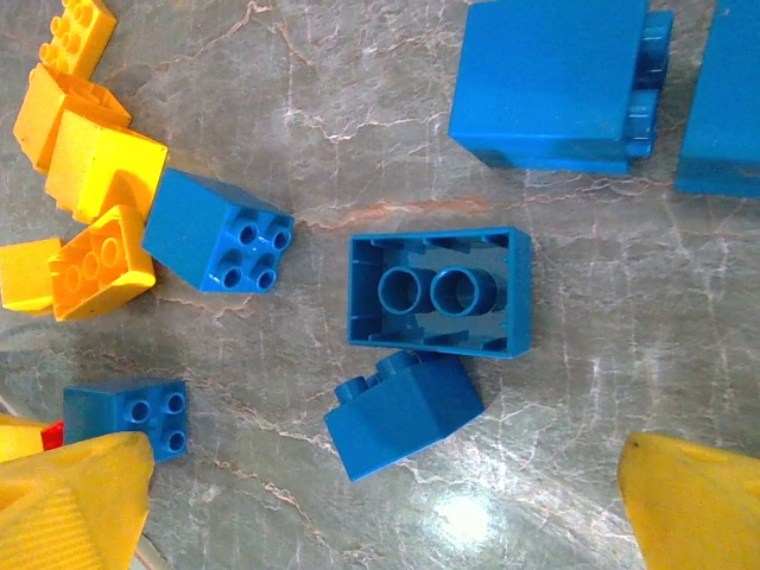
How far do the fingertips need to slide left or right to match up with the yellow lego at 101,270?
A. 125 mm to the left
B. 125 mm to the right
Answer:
A.
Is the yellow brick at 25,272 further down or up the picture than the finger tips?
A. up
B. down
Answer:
A.
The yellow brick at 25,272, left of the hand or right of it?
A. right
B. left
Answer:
B.
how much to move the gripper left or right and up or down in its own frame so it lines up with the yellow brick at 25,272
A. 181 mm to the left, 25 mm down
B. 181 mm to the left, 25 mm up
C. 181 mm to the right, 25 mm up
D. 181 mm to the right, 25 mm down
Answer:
A.
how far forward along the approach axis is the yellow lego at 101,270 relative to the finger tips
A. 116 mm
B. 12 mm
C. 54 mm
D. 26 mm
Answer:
A.
